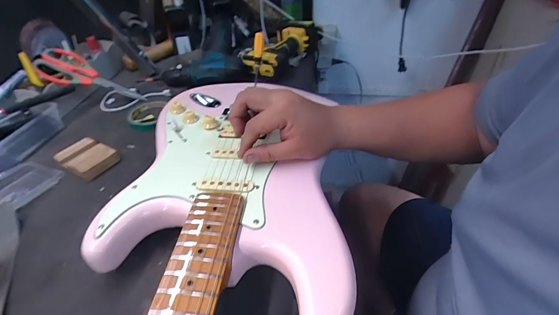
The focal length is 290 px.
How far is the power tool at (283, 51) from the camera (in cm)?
70.6
